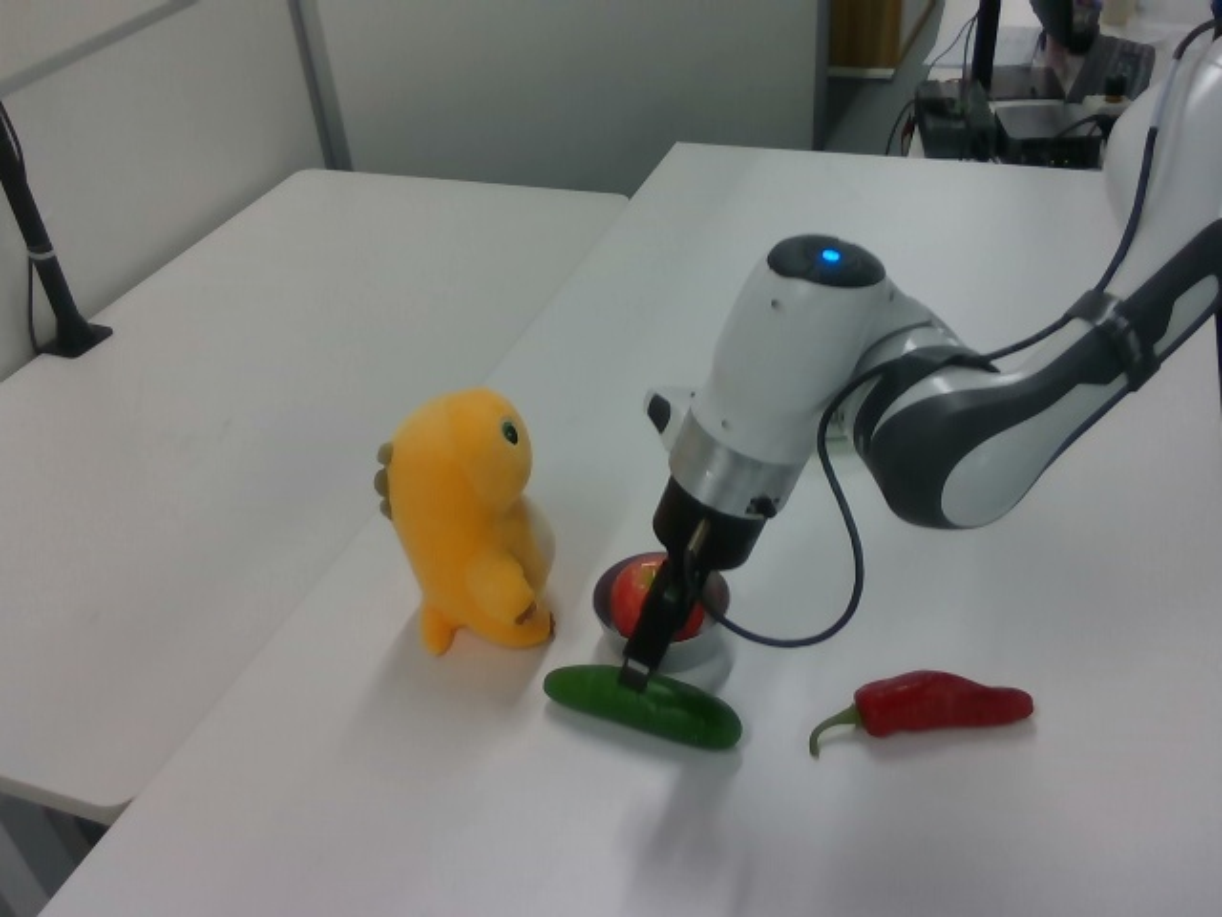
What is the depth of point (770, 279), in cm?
69.8
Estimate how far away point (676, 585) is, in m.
0.808
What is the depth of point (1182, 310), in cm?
68.3
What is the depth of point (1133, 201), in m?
0.702
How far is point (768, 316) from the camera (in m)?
0.698
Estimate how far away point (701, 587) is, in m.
0.827
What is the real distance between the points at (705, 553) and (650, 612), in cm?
5.5
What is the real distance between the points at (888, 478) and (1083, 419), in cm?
12.0
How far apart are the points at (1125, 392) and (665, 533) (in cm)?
30.4
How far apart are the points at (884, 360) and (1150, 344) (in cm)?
15.3
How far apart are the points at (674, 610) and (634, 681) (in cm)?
8.1
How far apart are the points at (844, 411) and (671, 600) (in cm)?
17.1
